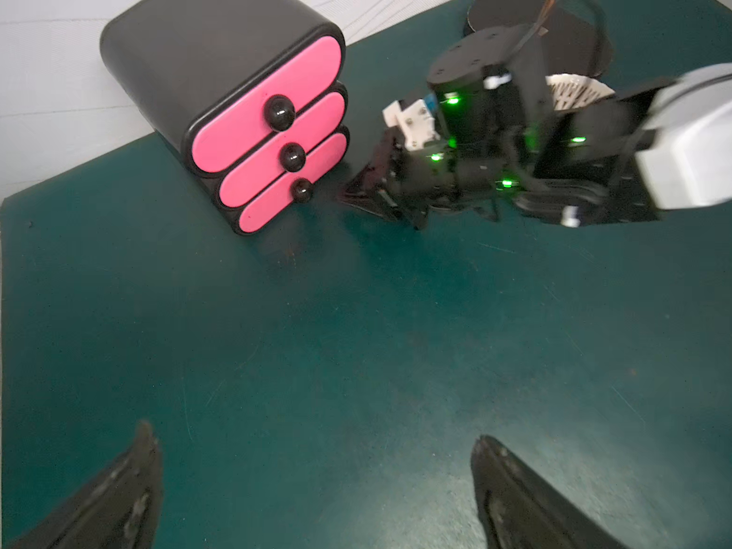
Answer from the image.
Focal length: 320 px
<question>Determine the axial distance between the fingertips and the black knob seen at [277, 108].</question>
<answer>Roughly 25.4cm.</answer>
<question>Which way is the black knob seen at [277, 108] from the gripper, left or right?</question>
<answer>Looks like left.</answer>
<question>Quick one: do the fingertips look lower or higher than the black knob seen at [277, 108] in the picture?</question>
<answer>The fingertips are lower in the picture.</answer>
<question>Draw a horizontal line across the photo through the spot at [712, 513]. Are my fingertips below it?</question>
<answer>No.</answer>
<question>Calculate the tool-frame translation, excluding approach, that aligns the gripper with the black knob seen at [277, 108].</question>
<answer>Move 3.7cm left and 8.4cm up.</answer>
